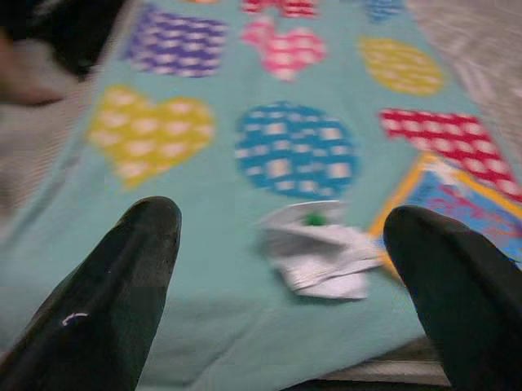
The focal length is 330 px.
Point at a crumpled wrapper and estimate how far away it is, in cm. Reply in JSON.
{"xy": [320, 252], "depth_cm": 25.5}
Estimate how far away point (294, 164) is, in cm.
33.1
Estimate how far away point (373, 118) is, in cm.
39.6
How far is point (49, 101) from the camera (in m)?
0.90
